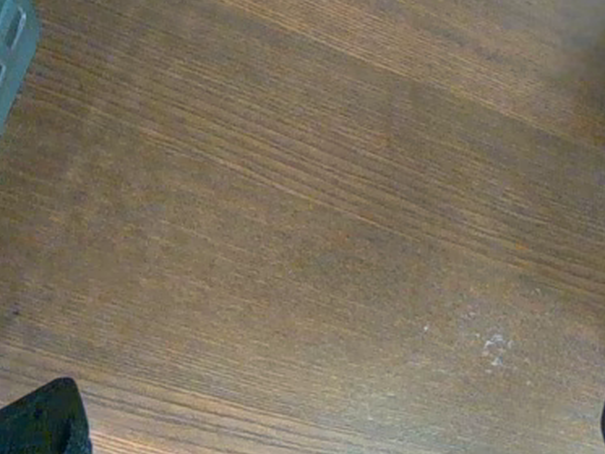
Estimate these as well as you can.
Camera distance of the spot at 378,307? Give it in centimeters. Number only. 34.8
Work out how far the spot at 566,218 is from the camera's viewpoint. Give it in centimeters. Number only. 35.9
Which is the more distant of the spot at 68,278 and the spot at 54,436? spot at 68,278
